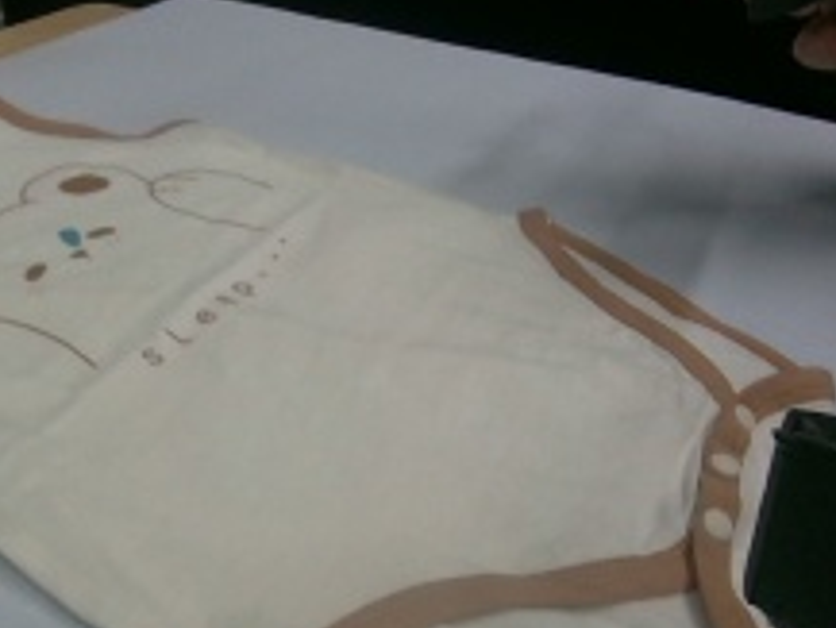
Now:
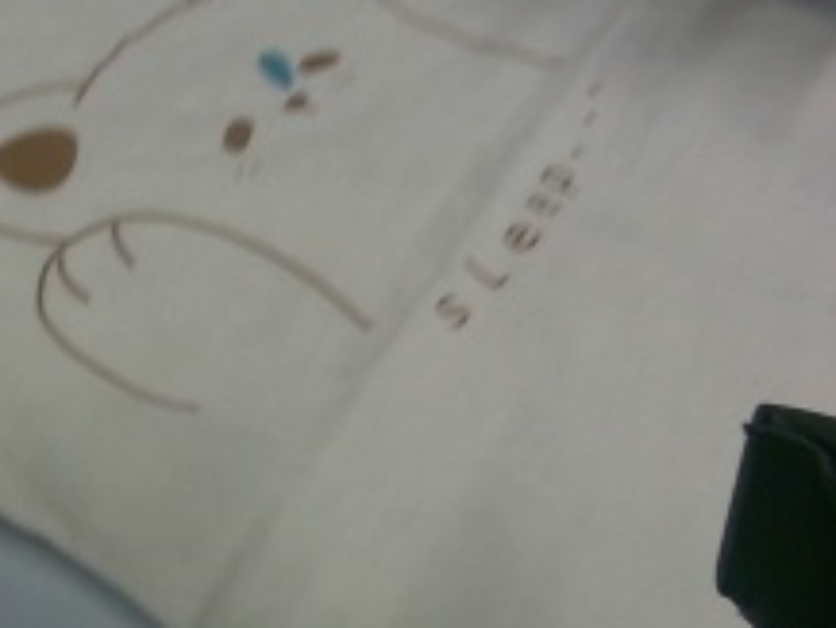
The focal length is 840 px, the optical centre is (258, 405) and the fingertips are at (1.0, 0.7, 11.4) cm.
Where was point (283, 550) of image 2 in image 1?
[8, 467]
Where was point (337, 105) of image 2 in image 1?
[106, 255]
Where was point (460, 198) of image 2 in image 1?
[172, 299]
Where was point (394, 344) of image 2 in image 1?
[108, 373]
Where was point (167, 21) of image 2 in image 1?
[4, 214]
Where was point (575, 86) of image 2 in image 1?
[268, 240]
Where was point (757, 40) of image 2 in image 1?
[397, 212]
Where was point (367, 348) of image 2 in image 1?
[91, 376]
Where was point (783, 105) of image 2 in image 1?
[406, 246]
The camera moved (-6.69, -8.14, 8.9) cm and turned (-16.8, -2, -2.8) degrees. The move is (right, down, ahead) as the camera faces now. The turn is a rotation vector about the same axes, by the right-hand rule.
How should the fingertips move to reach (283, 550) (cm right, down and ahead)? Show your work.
Same point in image 1: (8, 467)
Lens distortion: small
Without the rotation = (8, 467) rotated by (16.8, 2, 2.8) degrees = (38, 206)
Disparity in y = 206 - 550 = -344 px
Pixels from centre = 206 - 405 = -199 px
Depth = (focal length * move down - pixels from centre * move ahead) / disparity = (840 * (-8.14) - (-199) * 8.9) / (-344) = (-6837.6 - (-1771.1)) / (-344) = -5066.5 / (-344) = 14.7 cm
Right of the camera = (x - centre x) * depth / focal length = (283 - 258) * 14.7 / 840 = 0.4 cm
Down from the camera = (y - centre y) * depth / focal length = (550 - 405) * 14.7 / 840 = 2.5 cm
Offset = (right, down, depth) - fingertips = (0.4, 2.5, 14.7) - (1.0, 0.7, 11.4) = (-0.6, 1.8, 3.3) cm
If I closed now, would that point be between the fingertips? no
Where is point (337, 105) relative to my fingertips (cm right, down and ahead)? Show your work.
Same point in image 1: (106, 255)
Lens distortion: small
Without the rotation = (106, 255) rotated by (16.8, 2, 2.8) degrees = (137, -27)
Disparity in x = 137 - 337 = -200 px
Pixels from centre = 137 - 258 = -121 px
Depth = (focal length * move right - pixels from centre * move ahead) / disparity = (840 * (-6.69) - (-121) * 8.9) / (-200) = (-5619.6 - (-1076.9)) / (-200) = -4542.7 / (-200) = 22.7 cm
Right of the camera = (x - centre x) * depth / focal length = (337 - 258) * 22.7 / 840 = 2.1 cm
Down from the camera = (y - centre y) * depth / focal length = (105 - 405) * 22.7 / 840 = -8.1 cm
Offset = (right, down, depth) - fingertips = (2.1, -8.1, 22.7) - (1.0, 0.7, 11.4) = (1.1, -8.8, 11.3) cm
If I closed now, would that point be between the fingertips? no
